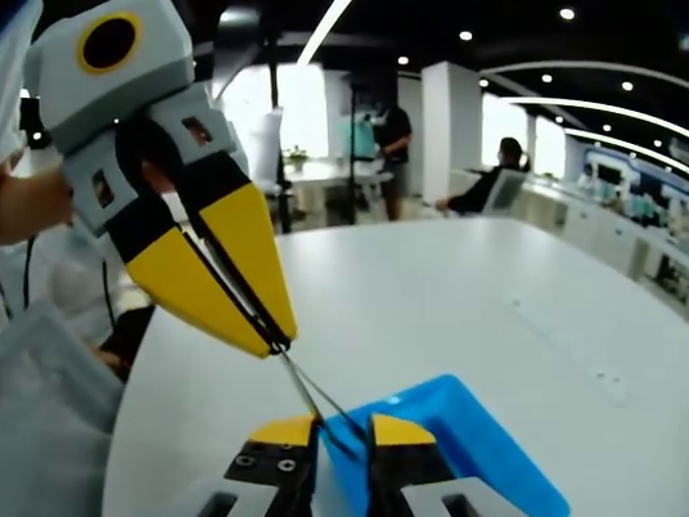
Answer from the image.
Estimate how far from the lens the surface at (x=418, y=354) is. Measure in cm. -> around 30.6 centimeters
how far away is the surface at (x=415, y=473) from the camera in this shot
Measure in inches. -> around 2.2 inches
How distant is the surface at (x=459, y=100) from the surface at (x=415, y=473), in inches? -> around 154.4 inches
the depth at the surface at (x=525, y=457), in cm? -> around 11.9 centimeters
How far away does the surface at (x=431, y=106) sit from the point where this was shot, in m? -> around 3.221 meters
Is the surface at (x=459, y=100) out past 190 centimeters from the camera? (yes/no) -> yes
